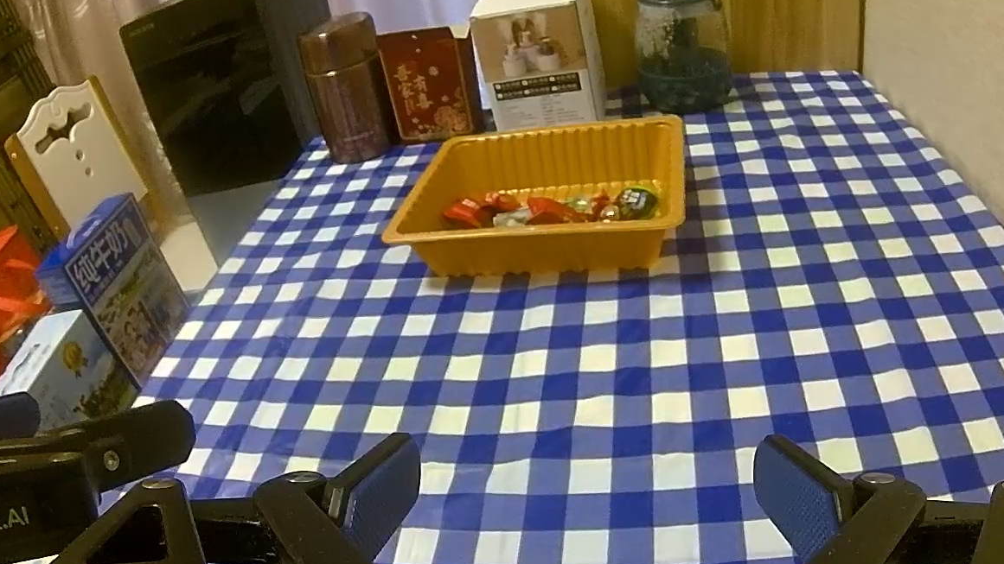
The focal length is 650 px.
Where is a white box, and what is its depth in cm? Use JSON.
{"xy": [533, 36], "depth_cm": 74.2}
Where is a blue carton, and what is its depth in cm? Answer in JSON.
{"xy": [111, 270], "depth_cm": 89.2}
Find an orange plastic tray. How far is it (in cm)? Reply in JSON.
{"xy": [567, 161], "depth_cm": 71.8}
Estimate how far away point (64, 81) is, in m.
1.673
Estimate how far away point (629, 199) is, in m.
0.652
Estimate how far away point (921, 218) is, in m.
0.591
